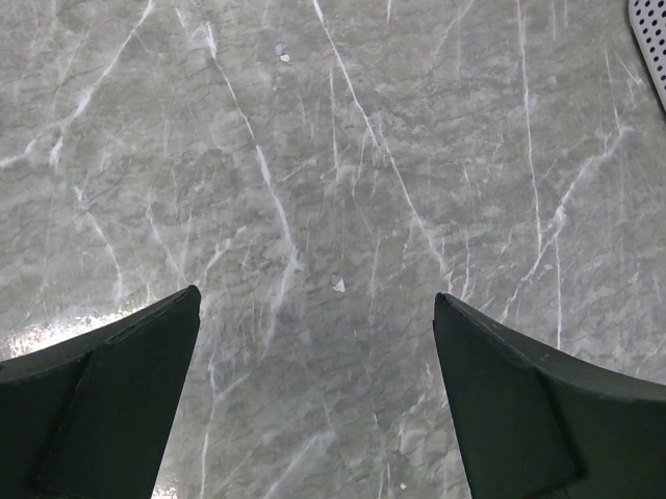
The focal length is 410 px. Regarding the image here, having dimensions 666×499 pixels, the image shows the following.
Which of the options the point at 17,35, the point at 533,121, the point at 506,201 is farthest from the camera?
the point at 533,121

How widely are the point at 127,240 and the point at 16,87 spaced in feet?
0.429

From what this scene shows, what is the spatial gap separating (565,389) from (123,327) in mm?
100

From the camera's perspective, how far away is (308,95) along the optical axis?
33.8 cm

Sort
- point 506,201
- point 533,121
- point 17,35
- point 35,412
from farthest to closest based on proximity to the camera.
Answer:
1. point 533,121
2. point 506,201
3. point 17,35
4. point 35,412

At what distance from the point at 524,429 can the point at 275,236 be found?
251 millimetres

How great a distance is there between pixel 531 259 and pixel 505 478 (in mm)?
322

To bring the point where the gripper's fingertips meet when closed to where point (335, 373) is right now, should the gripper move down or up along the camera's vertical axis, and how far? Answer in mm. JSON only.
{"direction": "down", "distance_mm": 74}

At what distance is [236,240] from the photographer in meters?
0.304

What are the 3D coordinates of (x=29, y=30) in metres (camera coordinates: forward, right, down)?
(0.288, -0.215, -0.158)

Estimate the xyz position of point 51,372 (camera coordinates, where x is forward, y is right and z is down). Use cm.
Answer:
(7.4, -5.2, 2.2)

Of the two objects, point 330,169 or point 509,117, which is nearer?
point 330,169

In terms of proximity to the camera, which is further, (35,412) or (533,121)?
(533,121)

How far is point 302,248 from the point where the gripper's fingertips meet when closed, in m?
0.169

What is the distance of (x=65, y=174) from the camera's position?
27.9 cm

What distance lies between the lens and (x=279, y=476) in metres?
0.285

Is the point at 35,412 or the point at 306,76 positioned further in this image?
the point at 306,76

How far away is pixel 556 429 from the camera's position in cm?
6.8

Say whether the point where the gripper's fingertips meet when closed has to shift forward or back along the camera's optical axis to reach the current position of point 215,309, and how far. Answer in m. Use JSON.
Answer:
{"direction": "forward", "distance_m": 0.143}

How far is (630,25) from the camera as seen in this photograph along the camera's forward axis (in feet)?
1.507

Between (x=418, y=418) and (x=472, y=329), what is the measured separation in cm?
24.0

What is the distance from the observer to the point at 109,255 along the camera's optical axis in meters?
0.279

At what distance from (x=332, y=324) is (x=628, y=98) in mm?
414

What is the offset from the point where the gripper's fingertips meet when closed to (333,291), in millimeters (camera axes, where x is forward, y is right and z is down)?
(168, 7, 13)

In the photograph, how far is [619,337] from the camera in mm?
385

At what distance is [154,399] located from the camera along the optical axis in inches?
4.46

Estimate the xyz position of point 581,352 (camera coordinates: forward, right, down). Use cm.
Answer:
(37.0, 22.9, 9.3)
